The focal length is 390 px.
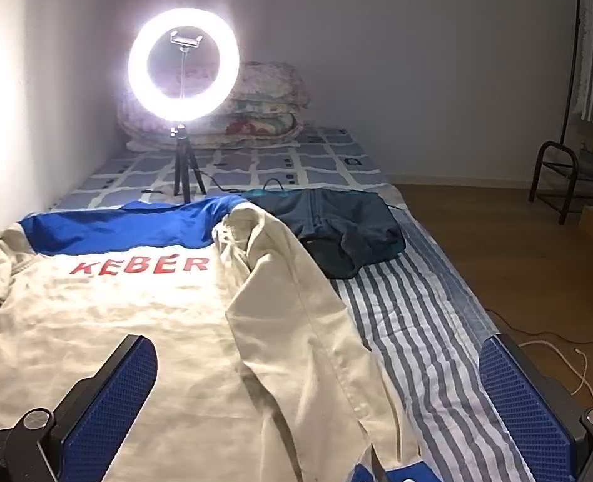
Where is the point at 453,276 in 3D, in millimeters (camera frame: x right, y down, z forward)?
(303, 71, 705)

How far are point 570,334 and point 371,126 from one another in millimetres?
1427

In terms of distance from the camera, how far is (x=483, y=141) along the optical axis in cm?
199.6

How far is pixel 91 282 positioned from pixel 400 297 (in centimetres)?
54.2

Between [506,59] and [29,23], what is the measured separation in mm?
2186

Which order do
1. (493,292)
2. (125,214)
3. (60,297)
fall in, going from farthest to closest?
(493,292)
(125,214)
(60,297)

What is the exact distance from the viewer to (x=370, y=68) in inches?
71.75

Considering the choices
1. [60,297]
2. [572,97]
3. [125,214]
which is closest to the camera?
[60,297]

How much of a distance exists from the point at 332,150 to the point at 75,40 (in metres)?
1.073

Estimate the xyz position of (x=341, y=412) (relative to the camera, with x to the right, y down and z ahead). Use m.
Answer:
(0.051, 0.198, 0.413)

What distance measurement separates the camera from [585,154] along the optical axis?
5.838ft

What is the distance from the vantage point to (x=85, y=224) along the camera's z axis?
795 mm

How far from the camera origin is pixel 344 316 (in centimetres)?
53.1

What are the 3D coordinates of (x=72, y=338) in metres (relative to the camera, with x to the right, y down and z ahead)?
(-0.338, 0.149, 0.500)

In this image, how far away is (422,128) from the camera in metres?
1.978

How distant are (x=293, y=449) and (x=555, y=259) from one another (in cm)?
158.8

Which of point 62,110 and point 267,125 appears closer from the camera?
point 62,110

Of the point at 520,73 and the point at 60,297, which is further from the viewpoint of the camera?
the point at 520,73

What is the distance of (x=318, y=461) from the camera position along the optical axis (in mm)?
344

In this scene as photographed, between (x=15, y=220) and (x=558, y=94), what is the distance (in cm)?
262.3

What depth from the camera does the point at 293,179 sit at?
119.6 cm

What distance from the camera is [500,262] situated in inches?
56.20

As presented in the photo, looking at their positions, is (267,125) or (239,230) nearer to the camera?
(239,230)
